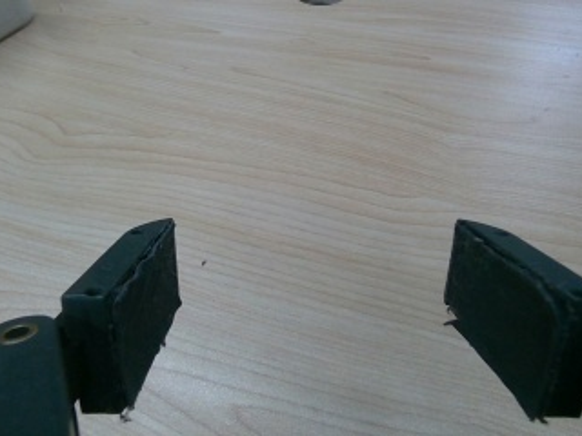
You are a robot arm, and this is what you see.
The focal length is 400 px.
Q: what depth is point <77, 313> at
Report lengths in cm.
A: About 6.4 cm.
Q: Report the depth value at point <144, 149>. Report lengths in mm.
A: About 239 mm.
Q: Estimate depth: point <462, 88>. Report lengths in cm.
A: About 27.9 cm.
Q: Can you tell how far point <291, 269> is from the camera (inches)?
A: About 7.2 in.
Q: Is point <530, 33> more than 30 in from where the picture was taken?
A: No.
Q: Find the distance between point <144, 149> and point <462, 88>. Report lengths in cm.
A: About 21.9 cm.
